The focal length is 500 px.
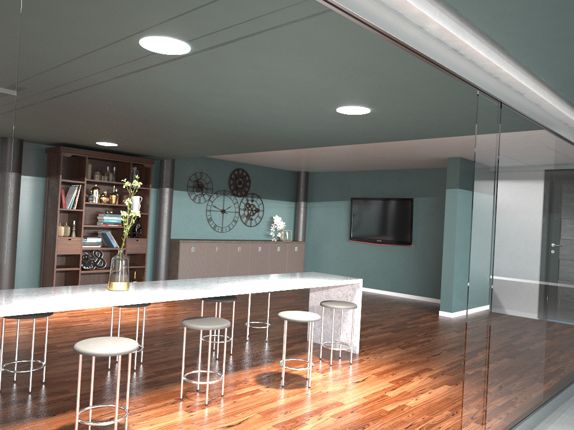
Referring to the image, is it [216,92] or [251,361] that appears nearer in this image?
[216,92]

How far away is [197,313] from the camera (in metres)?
6.13

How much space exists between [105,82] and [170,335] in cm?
271

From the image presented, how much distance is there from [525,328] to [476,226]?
3.19ft

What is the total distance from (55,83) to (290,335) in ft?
10.8

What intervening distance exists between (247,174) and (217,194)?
77 cm

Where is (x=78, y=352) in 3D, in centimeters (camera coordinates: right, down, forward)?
(-104, 69, 248)

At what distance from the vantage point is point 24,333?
15.4 feet

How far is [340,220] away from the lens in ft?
31.4

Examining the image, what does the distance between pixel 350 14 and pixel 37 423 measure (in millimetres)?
2682

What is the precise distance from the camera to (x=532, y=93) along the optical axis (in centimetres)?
269

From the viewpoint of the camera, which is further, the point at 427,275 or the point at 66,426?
the point at 427,275

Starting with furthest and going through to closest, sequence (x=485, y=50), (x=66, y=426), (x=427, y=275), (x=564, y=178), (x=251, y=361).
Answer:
(x=427, y=275)
(x=251, y=361)
(x=564, y=178)
(x=66, y=426)
(x=485, y=50)

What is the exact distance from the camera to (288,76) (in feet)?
9.38

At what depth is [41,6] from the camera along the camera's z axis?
2056 millimetres

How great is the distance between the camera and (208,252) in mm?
8049

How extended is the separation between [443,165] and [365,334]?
11.7ft

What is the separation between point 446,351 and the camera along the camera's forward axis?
493 cm

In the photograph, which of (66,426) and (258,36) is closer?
(258,36)

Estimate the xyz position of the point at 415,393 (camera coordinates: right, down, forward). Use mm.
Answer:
(933, 1301, 3623)

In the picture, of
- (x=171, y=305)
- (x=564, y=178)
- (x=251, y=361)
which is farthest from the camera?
(x=171, y=305)

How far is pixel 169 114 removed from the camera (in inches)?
162

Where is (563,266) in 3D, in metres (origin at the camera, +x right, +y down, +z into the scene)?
(1.97, 0.37, 3.53)
